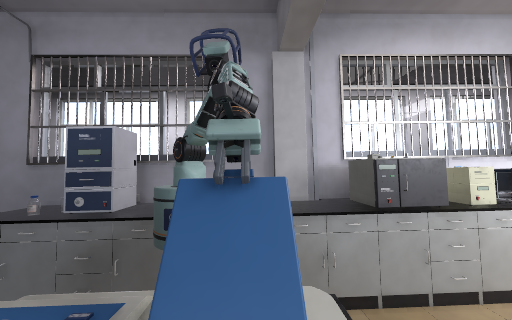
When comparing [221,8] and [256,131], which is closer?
[256,131]

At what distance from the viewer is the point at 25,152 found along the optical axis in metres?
2.37

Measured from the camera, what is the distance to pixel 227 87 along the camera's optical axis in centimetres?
29.1

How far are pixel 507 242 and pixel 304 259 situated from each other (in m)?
1.77

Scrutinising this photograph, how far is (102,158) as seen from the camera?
5.976ft

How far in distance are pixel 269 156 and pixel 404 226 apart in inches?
57.89

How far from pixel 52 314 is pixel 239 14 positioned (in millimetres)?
3074

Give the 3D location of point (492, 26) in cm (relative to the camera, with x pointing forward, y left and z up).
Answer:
(264.3, -314.2, 177.4)

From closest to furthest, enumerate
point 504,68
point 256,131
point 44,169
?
point 256,131, point 44,169, point 504,68

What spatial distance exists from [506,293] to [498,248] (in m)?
0.40

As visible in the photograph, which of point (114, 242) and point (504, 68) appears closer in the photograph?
point (114, 242)

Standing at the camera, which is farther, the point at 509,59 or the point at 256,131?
the point at 509,59

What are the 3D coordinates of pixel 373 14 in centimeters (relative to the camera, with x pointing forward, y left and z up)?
(260.1, -153.6, 190.2)

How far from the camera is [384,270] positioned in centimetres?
166.9

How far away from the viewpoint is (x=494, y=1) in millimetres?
2447

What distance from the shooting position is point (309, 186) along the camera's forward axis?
245.4 cm

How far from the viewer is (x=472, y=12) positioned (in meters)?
2.62

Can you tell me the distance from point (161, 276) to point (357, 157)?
2626 mm

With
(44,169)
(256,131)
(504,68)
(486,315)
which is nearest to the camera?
(256,131)

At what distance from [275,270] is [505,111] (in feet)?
13.75

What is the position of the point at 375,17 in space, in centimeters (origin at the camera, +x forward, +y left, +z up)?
(259.9, -156.1, 186.2)

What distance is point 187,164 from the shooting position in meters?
0.92

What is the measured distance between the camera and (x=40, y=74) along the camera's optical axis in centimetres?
249.6
